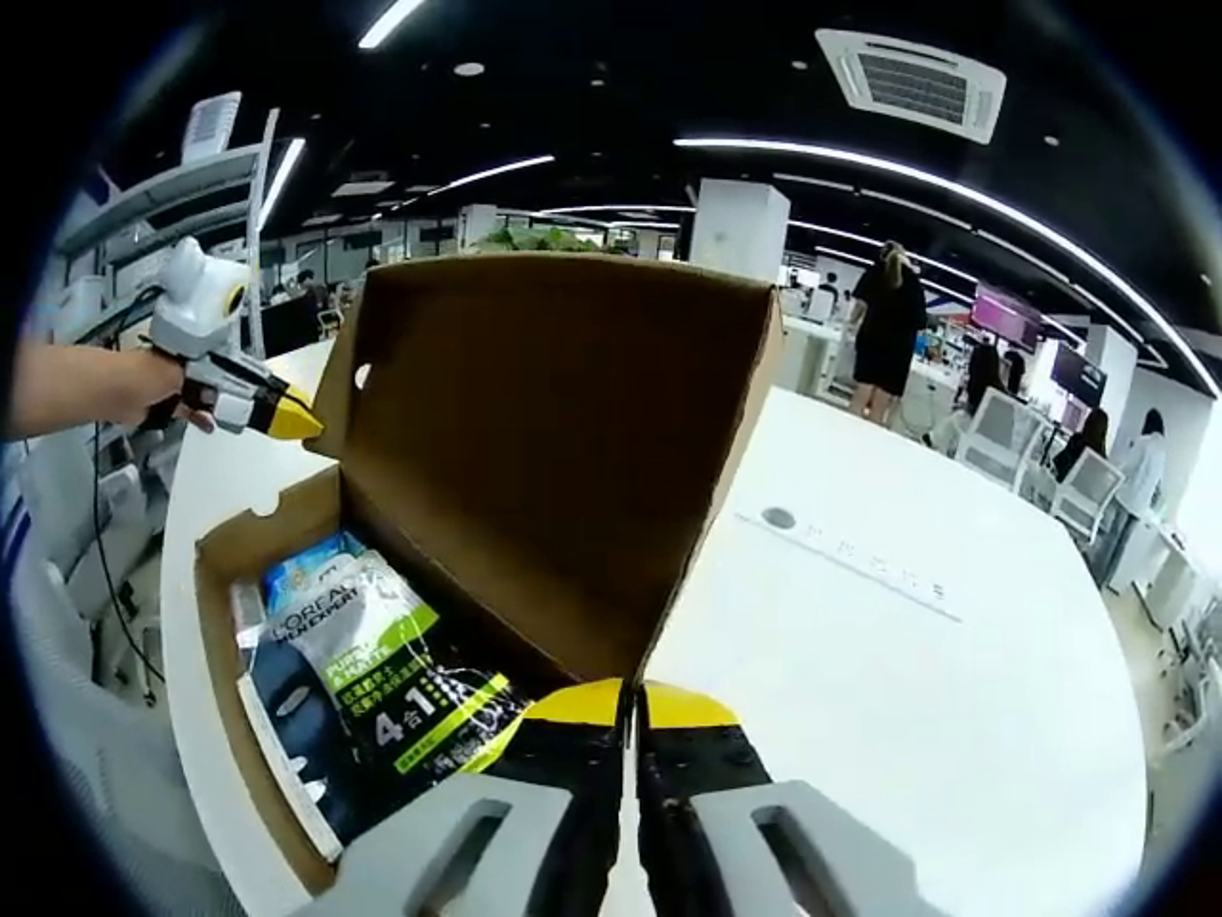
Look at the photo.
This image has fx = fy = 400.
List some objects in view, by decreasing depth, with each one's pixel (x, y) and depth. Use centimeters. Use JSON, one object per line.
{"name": "white office chair", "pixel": [793, 300], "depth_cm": 455.4}
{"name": "white power strip", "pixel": [781, 524], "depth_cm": 42.9}
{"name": "blue plastic packet", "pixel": [285, 581], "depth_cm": 22.4}
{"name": "brown cardboard box", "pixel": [545, 447], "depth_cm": 16.0}

